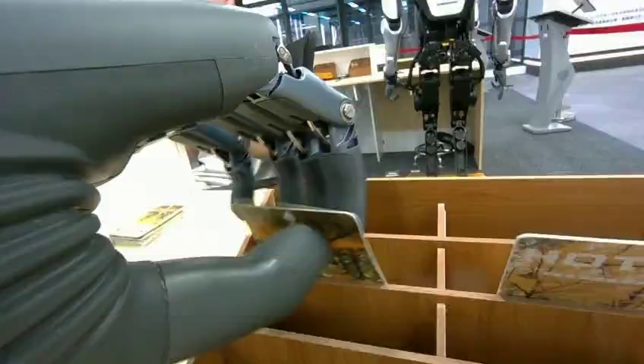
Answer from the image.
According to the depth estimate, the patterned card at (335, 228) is 0.114 m from the camera.
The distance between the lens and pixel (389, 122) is 2.594 m.
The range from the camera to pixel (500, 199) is 0.155 m.
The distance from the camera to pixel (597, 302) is 0.107 m.
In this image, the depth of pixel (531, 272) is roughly 0.104 m.
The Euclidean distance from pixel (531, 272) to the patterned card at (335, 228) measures 0.064 m.
